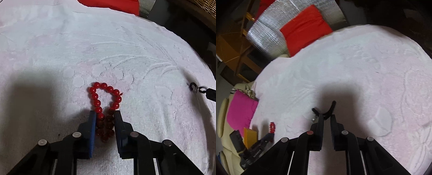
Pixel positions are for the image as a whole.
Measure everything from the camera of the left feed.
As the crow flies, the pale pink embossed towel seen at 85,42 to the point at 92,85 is 0.10 m.
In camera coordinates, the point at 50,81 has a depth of 0.13 m.
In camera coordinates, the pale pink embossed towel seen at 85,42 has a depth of 0.20 m.
